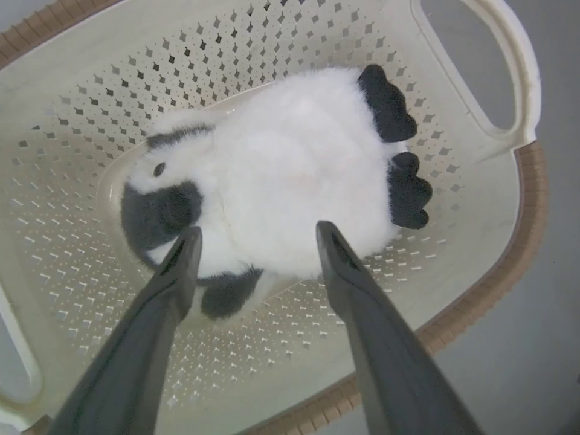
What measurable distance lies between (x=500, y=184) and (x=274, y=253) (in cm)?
14.0

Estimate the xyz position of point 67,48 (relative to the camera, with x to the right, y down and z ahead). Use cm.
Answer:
(-12.6, -9.6, 14.9)

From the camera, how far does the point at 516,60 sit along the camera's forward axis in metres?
0.157

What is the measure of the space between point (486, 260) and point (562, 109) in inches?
12.62

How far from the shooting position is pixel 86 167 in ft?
0.746

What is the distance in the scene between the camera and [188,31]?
188 mm

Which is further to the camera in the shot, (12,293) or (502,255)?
(502,255)

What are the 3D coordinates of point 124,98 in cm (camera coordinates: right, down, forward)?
(-12.7, -9.2, 21.1)

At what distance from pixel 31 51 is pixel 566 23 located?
1.817 feet

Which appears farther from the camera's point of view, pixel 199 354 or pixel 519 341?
pixel 519 341

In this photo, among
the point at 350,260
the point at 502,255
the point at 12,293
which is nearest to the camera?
the point at 350,260

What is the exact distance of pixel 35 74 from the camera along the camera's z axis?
0.483 ft

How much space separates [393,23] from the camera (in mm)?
200

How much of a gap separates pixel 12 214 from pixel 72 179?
66 mm

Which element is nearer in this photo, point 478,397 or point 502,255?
point 502,255

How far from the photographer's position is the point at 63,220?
0.192 meters

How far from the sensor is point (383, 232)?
201 millimetres

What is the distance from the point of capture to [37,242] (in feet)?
0.534

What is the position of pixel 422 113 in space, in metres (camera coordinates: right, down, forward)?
(0.094, -0.075, 0.221)

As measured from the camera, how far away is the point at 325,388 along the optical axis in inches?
5.58

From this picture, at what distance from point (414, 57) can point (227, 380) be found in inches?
9.37

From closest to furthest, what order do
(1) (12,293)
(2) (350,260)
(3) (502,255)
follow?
(2) (350,260)
(1) (12,293)
(3) (502,255)

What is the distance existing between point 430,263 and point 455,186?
5.7 centimetres
